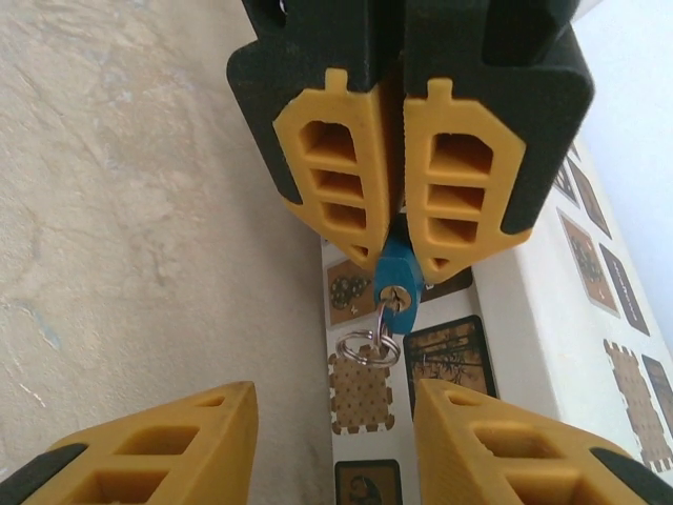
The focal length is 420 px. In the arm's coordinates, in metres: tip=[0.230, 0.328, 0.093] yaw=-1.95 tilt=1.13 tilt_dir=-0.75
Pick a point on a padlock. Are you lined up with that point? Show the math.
Padlock: at (394, 281)
Spot straight below the gripper: (206, 433)
Offset right in the picture ≈ 0.009 m
Offset up in the picture ≈ 0.027 m
Picture right, in the arm's axes = (cos(yaw), sin(yaw)) = (cos(-1.95), sin(-1.95)) = (-0.370, -0.929)
Picture up, in the arm's axes = (-sin(yaw), cos(yaw)) = (0.929, -0.370)
Move = offset right * picture right + offset up * picture up = 0.009 * (-0.370, -0.929) + 0.027 * (0.929, -0.370) = (0.022, -0.018) m
Target = tip + move = (0.230, 0.328) + (0.022, -0.018) = (0.252, 0.310) m
Distance to move = sqrt(0.022^2 + (-0.018)^2) = 0.028 m
Lined up (within 0.02 m)? 0.028 >= 0.02, so no
